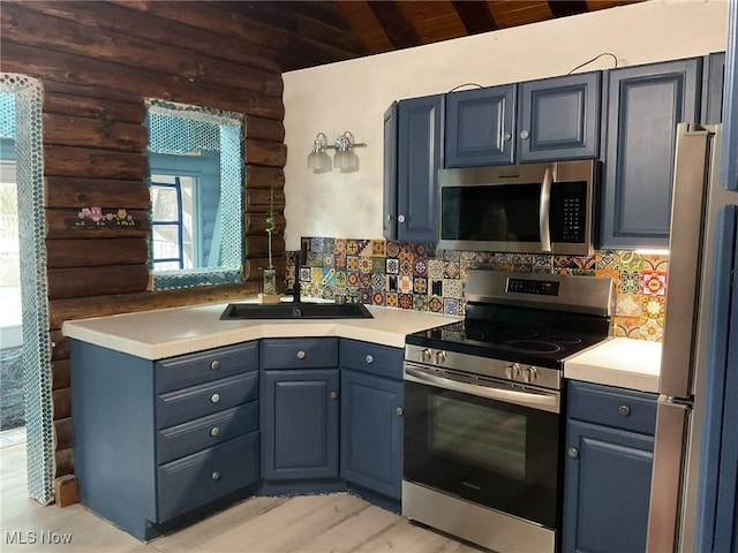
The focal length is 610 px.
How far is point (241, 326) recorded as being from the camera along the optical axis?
2.91m

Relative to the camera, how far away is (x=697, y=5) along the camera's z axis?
7.95 feet

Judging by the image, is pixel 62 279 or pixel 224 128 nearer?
pixel 62 279

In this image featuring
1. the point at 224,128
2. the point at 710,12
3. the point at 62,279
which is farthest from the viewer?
the point at 224,128

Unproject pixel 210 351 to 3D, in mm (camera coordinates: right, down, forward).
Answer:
(-712, 339, 2738)

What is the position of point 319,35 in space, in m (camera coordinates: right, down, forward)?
(-0.33, -1.61, 4.06)

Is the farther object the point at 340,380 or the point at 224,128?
the point at 224,128

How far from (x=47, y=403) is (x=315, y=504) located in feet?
4.49

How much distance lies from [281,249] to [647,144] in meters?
2.34

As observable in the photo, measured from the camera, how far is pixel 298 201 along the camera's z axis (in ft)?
12.8

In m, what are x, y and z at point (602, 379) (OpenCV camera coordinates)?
(0.84, 0.37, 2.18)

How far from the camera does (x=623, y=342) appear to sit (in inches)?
102

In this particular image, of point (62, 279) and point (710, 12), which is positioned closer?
point (710, 12)

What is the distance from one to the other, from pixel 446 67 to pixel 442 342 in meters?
1.52

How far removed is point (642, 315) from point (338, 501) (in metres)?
1.69

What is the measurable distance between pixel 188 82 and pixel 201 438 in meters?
1.92

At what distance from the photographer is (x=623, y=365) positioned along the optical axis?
2199 millimetres

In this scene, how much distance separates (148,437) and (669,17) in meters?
2.78

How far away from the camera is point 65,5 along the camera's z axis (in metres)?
2.80

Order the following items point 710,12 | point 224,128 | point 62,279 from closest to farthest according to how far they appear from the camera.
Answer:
1. point 710,12
2. point 62,279
3. point 224,128

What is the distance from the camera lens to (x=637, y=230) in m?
2.39

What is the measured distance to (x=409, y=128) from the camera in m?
3.02

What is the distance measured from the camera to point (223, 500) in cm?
293
